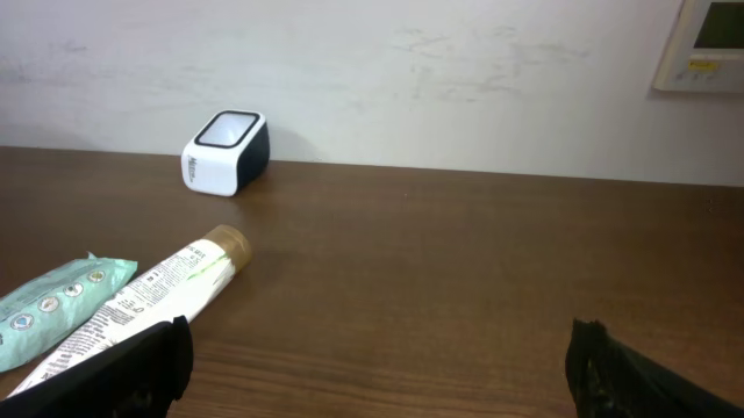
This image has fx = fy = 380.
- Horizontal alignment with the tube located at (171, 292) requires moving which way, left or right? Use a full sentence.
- For alignment with the tube located at (171, 292), the direction of travel is left.
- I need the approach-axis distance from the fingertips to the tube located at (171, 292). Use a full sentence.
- Only counting the approach direction, the tube located at (171, 292) is forward of the fingertip plane by 177 millimeters.
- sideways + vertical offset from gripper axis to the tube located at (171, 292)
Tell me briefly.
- Go 162 millimeters to the left and 118 millimeters down.
